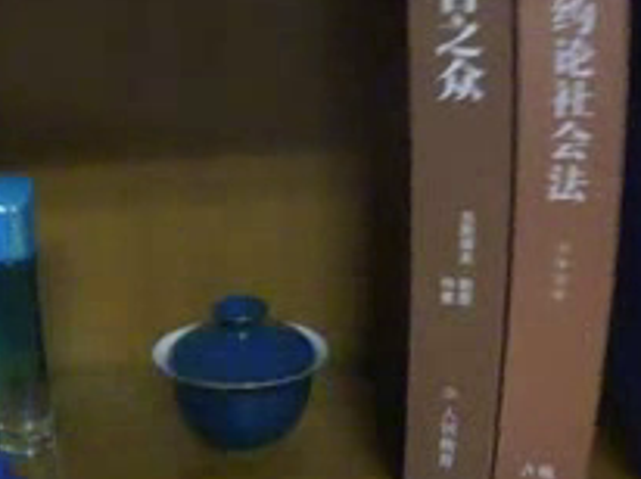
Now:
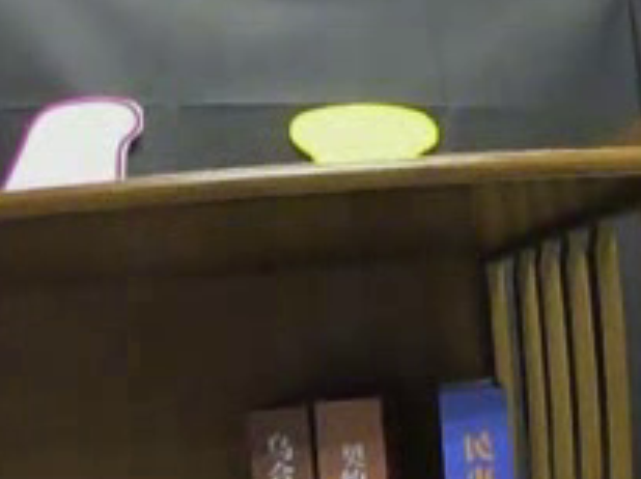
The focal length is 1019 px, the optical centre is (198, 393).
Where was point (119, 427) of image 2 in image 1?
out of view
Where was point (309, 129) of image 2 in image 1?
out of view
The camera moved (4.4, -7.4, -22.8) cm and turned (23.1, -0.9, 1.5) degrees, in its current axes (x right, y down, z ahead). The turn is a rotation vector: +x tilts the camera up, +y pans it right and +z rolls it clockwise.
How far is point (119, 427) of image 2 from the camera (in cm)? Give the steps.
In image 1: out of view, so can't triangulate
Depth ≈ 74.7 cm
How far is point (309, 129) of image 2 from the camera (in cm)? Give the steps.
In image 1: out of view, so can't triangulate
Depth ≈ 110.8 cm
